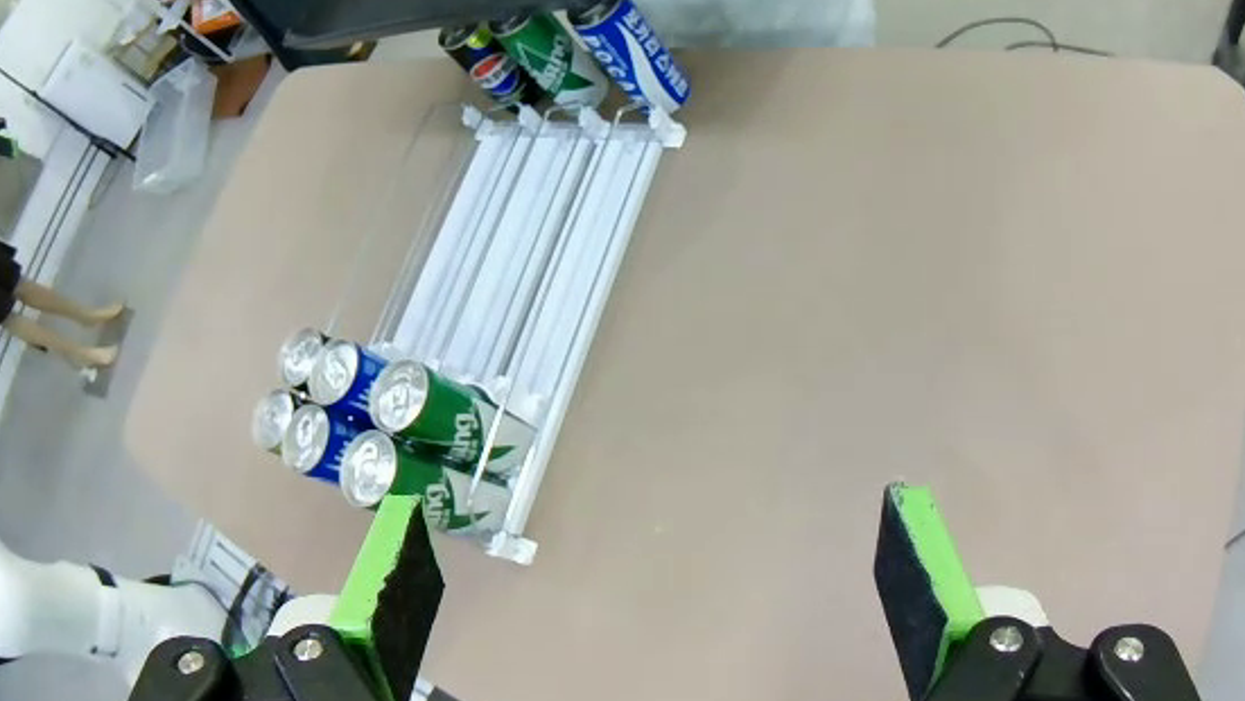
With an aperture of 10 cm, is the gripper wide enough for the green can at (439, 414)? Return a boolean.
True
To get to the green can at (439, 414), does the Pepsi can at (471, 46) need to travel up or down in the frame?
down
